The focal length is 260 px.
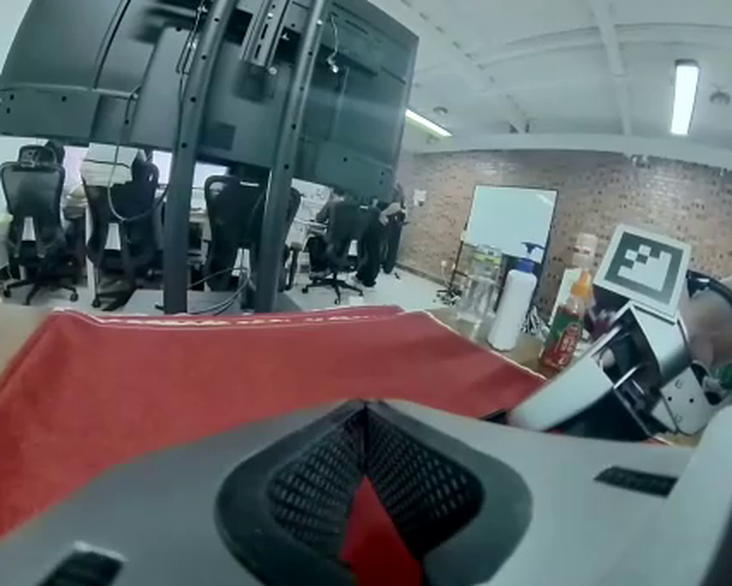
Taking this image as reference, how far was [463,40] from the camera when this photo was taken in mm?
1976

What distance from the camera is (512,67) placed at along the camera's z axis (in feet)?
7.20

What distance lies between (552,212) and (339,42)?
3.29 meters

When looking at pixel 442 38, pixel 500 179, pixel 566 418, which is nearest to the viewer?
pixel 566 418

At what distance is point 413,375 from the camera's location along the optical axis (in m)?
0.33

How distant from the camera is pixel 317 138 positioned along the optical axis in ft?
2.16

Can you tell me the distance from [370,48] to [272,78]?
0.31 metres

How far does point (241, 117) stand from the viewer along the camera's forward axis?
20.12 inches

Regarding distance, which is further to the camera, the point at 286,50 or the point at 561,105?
the point at 561,105

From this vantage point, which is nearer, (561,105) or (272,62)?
(272,62)

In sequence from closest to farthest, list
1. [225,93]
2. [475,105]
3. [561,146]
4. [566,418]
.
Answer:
[566,418]
[225,93]
[561,146]
[475,105]

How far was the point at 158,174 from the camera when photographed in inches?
46.92

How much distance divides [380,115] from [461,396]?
0.87 m

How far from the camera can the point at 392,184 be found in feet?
2.82

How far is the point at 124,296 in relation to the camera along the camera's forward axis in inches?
58.98

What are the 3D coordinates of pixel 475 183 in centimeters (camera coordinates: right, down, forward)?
(201.3, -199.2, 429.2)

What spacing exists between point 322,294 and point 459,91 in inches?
139.80

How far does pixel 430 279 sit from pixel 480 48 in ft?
12.76

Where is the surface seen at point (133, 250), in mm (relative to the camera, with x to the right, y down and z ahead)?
(-1474, -242, 1299)

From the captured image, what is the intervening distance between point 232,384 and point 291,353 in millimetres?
92

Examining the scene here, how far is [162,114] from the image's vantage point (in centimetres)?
40.9

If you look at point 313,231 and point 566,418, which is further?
point 313,231

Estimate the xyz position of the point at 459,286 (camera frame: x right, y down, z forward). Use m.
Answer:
(1.585, -0.103, 4.256)
